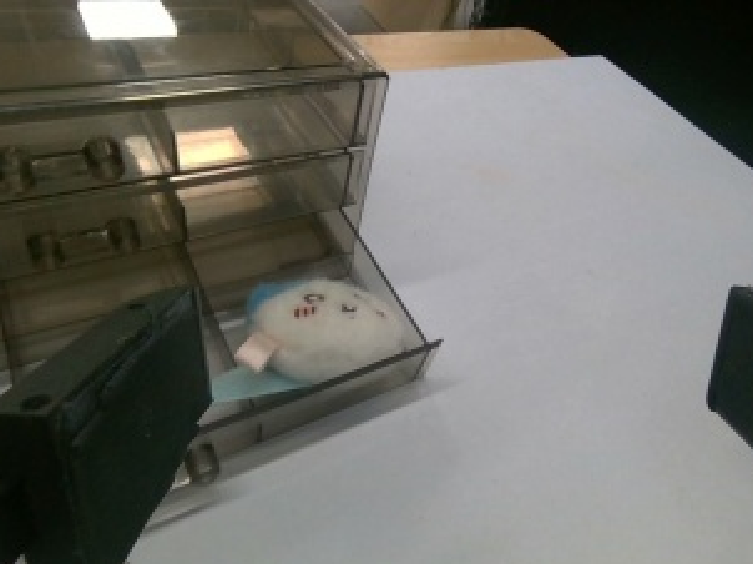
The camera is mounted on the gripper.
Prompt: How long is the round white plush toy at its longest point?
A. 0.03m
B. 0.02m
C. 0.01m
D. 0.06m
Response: D.

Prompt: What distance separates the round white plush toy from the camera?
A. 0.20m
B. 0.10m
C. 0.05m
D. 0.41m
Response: A.

